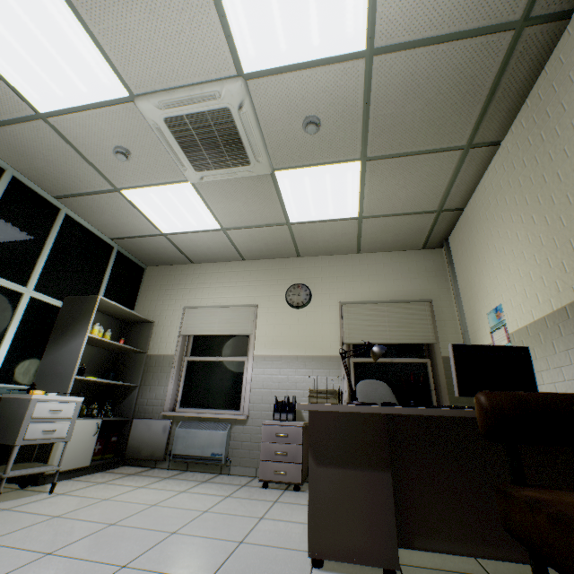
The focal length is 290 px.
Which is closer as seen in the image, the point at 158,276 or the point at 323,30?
the point at 323,30

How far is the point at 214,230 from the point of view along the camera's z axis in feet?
14.3

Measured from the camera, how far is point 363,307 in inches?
173

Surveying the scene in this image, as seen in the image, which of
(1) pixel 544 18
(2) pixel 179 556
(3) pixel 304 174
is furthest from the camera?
(3) pixel 304 174

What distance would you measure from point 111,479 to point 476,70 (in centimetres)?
541

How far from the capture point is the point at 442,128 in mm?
2674

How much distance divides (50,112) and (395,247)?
4485 millimetres

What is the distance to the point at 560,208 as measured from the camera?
207 cm

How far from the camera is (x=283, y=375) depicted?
4.27m

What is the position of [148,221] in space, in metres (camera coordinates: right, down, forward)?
(-2.03, -0.97, 4.21)

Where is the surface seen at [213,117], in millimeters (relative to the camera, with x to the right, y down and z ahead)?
(-660, -1527, 2592)

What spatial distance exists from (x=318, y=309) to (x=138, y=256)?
3.41 meters

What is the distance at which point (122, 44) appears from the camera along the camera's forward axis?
7.06ft

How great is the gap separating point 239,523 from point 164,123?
11.4 feet

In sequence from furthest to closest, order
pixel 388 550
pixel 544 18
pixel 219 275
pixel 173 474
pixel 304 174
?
pixel 219 275 → pixel 173 474 → pixel 304 174 → pixel 544 18 → pixel 388 550

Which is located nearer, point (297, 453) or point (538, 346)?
point (538, 346)

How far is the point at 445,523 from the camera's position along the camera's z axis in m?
1.62

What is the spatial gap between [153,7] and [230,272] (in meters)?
3.63

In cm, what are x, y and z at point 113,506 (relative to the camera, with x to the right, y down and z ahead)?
(-151, 191, 249)

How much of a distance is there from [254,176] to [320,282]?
2102mm

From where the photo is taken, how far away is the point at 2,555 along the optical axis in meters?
1.63

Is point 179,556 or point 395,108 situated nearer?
point 179,556

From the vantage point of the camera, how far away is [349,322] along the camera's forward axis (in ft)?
14.2
